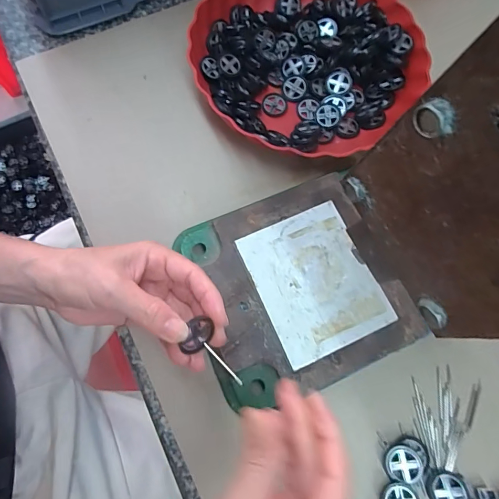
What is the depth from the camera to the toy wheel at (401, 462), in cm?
29.9
